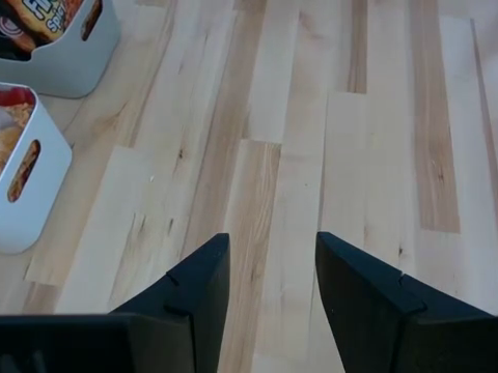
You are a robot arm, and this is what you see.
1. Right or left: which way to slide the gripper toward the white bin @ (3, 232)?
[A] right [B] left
B
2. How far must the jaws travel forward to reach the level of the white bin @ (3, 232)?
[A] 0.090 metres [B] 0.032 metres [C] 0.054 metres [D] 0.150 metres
D
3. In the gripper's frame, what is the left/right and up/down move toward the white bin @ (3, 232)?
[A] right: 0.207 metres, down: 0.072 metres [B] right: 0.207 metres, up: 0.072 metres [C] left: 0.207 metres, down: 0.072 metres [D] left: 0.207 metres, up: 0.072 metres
C
